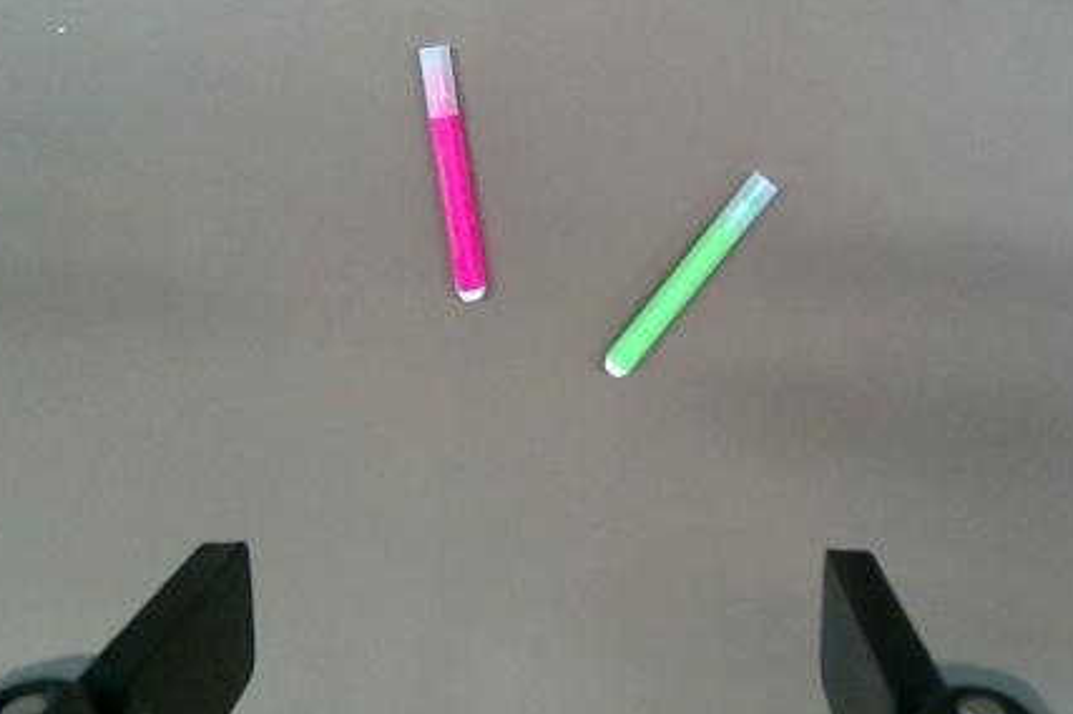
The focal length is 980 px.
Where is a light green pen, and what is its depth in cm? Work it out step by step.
Pixel: (752, 197)
Edge pixels: (610, 373), (768, 178)
Size in the image = √((768 - 610)² + (373 - 178)²) = 251 px
True size ≈ 13.3 cm
Distance = focal length · true size / size in the image = 980 · 13.3 / 251 = 51.9 cm
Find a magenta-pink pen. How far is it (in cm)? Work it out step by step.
Pixel: (458, 192)
Edge pixels: (434, 45), (473, 299)
Size in the image = √((473 - 434)² + (299 - 45)²) = 257 px
True size ≈ 13.2 cm
Distance = focal length · true size / size in the image = 980 · 13.2 / 257 = 50.3 cm
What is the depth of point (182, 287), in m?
0.53
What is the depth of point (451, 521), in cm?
55.2
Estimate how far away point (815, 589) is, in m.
0.56
